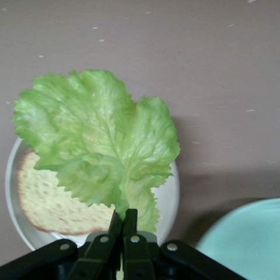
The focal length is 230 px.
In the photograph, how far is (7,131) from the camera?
11.72 inches

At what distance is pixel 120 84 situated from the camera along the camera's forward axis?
14.7 cm

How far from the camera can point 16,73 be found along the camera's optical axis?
11.73 inches

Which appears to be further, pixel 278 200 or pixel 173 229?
pixel 173 229

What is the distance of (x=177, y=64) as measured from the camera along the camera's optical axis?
26.5 centimetres

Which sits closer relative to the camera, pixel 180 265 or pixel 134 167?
pixel 180 265

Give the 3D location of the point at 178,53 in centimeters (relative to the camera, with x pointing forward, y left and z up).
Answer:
(26.5, -4.5, 10.2)

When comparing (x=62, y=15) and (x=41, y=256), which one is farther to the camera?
(x=62, y=15)

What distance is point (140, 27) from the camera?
273mm

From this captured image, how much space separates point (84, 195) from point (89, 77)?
75mm

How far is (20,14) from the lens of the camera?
0.984 feet

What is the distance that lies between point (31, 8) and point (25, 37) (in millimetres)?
38

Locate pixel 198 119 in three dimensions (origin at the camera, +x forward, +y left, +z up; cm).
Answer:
(25.9, -6.7, 2.3)

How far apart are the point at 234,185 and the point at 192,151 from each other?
6.0cm

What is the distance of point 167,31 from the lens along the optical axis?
0.268m

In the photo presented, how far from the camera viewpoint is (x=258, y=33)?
251 millimetres

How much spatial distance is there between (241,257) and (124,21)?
305 mm

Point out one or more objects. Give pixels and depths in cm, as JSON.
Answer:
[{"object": "mint-green plate", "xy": [268, 239], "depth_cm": 23.9}, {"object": "crinkled green lettuce leaf", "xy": [99, 134], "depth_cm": 14.1}, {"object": "brown bread slice", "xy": [53, 201], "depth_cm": 24.5}, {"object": "beige plate", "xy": [169, 198], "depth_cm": 24.1}]
